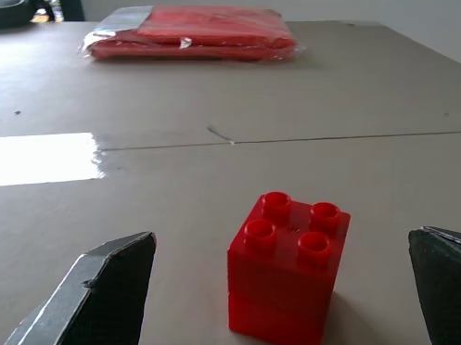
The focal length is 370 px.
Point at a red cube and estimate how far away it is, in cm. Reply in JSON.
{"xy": [288, 272], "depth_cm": 10.3}
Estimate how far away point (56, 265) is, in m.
0.148
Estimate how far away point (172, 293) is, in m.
0.137
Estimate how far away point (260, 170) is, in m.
0.209
